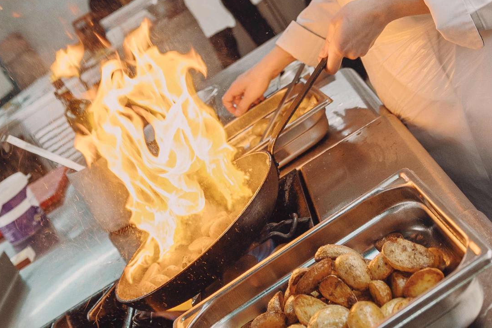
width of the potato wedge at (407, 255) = 38 mm
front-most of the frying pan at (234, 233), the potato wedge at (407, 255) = the potato wedge
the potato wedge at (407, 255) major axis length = 67 mm
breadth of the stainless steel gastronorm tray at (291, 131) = 150 mm
